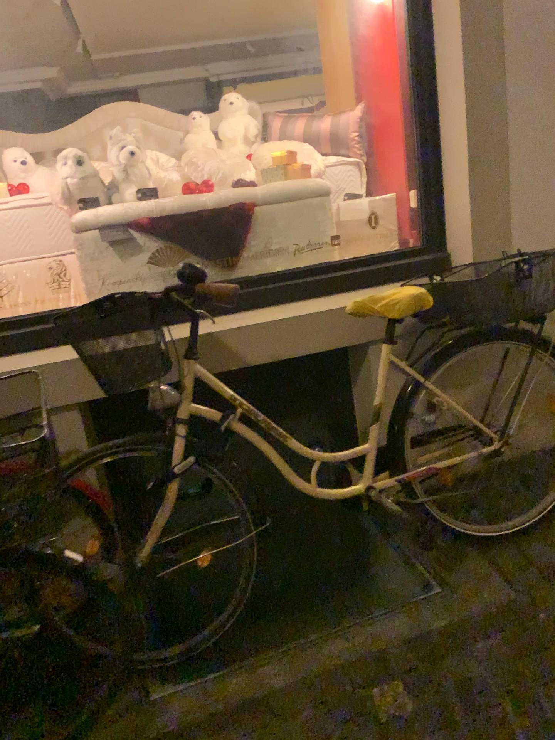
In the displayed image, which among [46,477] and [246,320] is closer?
[46,477]

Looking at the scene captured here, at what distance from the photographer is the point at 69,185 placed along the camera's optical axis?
2.07 meters

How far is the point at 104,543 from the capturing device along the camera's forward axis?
2.07 m

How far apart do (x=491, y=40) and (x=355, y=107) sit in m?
0.52

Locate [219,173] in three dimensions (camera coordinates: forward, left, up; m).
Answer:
(2.25, 0.21, 0.69)

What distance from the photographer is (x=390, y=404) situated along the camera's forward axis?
1914 millimetres

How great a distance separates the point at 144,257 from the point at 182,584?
1.12m

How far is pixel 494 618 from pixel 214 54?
6.58ft

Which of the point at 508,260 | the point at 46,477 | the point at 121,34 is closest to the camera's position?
the point at 46,477

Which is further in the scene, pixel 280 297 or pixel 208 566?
pixel 280 297

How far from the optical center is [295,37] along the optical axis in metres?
2.15

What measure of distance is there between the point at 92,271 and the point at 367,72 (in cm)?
141

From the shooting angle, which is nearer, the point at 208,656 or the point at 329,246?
the point at 208,656

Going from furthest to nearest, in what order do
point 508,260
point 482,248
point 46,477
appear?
point 482,248 > point 508,260 > point 46,477

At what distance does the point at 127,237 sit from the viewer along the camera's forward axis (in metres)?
2.18

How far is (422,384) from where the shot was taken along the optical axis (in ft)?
6.33

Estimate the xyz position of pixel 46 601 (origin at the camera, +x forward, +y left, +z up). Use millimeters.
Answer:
(1487, 557, -580)

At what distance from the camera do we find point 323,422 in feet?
8.11

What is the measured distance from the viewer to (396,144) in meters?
2.44

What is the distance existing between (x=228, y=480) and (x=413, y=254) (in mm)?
1167

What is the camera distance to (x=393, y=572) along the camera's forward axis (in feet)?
6.70

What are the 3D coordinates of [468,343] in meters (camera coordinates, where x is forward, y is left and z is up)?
(2.01, -0.63, 0.06)

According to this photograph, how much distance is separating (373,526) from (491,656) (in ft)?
2.15
